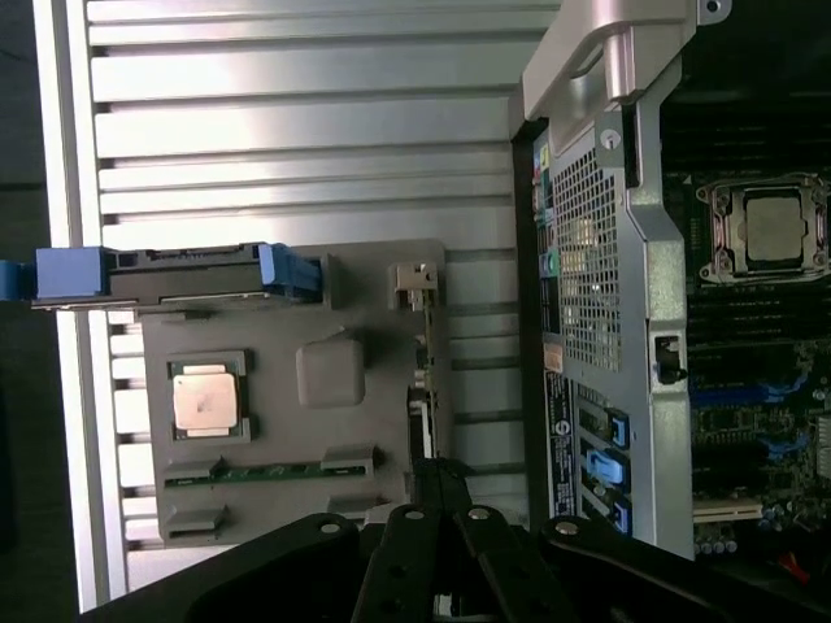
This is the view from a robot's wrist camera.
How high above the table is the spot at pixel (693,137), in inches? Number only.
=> 0.9
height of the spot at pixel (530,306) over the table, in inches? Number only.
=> 0.7
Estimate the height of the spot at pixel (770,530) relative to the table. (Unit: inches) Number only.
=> 0.9
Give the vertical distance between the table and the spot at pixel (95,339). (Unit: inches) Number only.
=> 0.0
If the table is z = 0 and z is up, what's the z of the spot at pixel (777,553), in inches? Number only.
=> 1.5
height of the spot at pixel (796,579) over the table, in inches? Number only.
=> 2.3
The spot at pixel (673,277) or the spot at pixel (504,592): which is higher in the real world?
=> spot at pixel (504,592)
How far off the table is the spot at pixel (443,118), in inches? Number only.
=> 0.0
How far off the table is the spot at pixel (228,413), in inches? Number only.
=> 0.9
